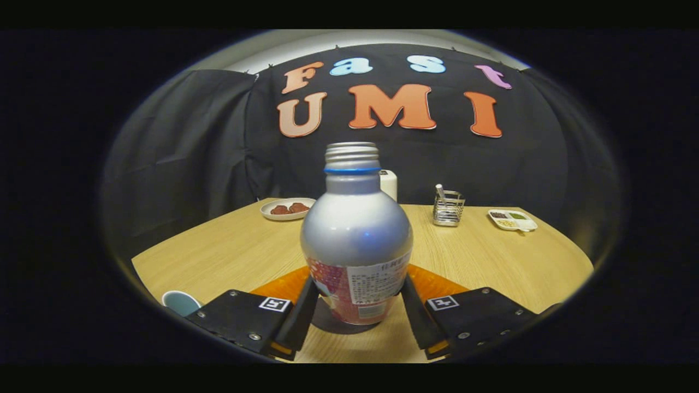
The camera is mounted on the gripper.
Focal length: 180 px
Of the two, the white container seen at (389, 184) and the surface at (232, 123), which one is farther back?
the surface at (232, 123)

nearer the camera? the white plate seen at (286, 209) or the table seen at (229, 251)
the table

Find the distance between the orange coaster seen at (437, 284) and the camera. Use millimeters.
99 millimeters

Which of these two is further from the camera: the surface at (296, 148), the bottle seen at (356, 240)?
the surface at (296, 148)

